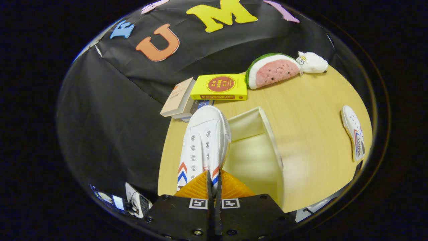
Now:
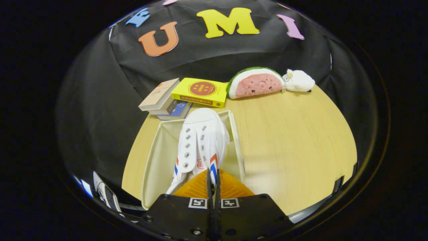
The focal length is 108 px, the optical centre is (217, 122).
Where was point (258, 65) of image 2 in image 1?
[270, 51]
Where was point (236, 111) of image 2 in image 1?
[260, 101]
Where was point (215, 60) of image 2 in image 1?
[224, 52]
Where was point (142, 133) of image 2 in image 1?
[170, 138]
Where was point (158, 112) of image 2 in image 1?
[182, 115]
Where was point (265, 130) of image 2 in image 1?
[293, 118]
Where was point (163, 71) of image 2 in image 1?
[174, 73]
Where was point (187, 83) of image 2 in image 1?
[203, 81]
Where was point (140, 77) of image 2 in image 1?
[152, 84]
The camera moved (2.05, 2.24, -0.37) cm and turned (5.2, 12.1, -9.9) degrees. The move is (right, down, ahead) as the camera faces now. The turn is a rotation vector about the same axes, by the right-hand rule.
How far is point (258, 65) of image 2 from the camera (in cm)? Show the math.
In image 1: (270, 51)
Lens distortion: too large to triangulate
Estimated depth ≈ 59.3 cm
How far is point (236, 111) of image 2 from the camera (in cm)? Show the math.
In image 1: (260, 101)
Lens distortion: too large to triangulate
Estimated depth ≈ 45.8 cm
